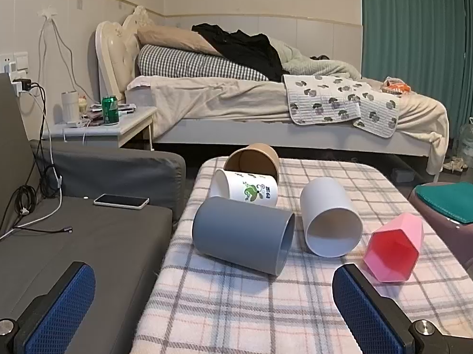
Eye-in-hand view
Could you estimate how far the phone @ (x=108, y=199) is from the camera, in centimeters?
I'd estimate 87.6 cm.
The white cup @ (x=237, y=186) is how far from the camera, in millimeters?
385 mm, roughly.
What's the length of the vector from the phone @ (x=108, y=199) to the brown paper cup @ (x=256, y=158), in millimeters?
About 586 mm apart.
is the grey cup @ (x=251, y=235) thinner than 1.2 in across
No.
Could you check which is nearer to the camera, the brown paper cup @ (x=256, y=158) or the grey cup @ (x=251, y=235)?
Looks like the grey cup.
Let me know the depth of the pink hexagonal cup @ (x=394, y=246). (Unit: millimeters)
Roughly 269 mm.
